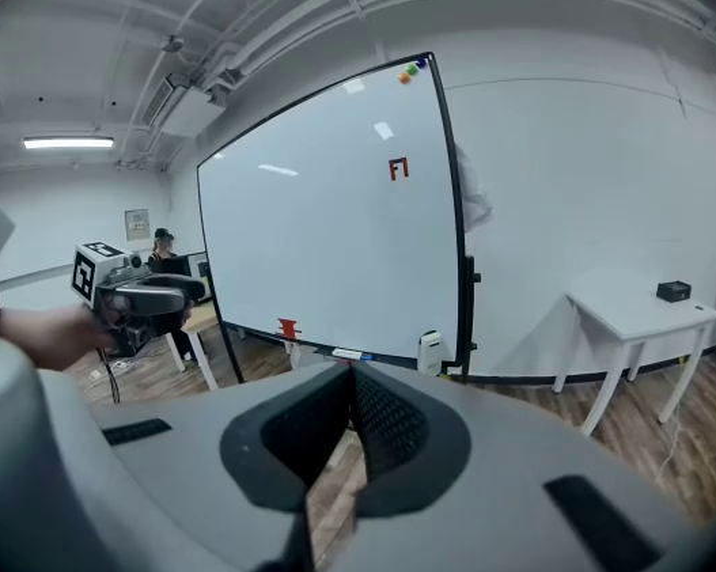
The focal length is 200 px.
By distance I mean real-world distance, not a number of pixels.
1. Between pixel (451, 292) and pixel (295, 80), what's the distance?
Roughly 89.8 in in a straight line.
2. From the camera's point of view, is pixel (321, 265) or pixel (280, 296) farther away?
Pixel (280, 296) is further.
3. What distance separates pixel (386, 264) from the camera?
Close to 22.9 in.
4. Out of pixel (451, 292) and pixel (295, 80), which is closer in?
Pixel (451, 292), I think.
5. What's the spatial distance between pixel (159, 219) and pixel (280, 296)?
Somewhere around 168.7 in.
